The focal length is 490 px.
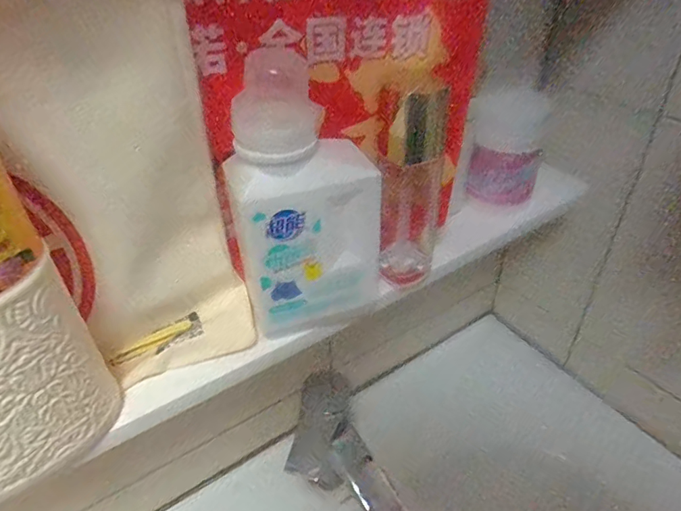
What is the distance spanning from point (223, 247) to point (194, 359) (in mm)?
79

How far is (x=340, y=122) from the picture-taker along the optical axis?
0.332 m

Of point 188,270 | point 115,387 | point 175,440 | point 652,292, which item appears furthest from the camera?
point 175,440

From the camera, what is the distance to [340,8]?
28.7cm

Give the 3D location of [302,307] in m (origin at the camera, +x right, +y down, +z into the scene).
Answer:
(-0.026, 0.036, 0.329)

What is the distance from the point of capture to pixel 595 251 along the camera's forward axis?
0.532 m

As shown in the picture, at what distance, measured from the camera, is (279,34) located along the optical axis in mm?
285

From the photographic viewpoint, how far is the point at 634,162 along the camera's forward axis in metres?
0.391

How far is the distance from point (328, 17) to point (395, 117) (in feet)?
0.235

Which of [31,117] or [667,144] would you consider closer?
[31,117]

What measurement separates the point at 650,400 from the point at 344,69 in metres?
0.553

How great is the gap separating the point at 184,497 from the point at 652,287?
570mm

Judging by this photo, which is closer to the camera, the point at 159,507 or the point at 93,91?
the point at 93,91

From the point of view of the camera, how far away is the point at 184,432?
59.0cm

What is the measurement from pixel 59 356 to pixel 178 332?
104 millimetres

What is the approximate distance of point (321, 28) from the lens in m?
0.292

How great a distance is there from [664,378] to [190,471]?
1.856 ft

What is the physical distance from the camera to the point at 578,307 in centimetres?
61.4

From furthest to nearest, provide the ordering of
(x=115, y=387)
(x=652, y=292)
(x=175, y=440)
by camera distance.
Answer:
(x=175, y=440) → (x=652, y=292) → (x=115, y=387)

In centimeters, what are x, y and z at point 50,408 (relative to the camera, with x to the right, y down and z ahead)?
(-14.7, 7.7, 24.6)

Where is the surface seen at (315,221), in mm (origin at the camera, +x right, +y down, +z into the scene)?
(-15, -20, 290)

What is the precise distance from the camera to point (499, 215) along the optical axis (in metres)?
0.474
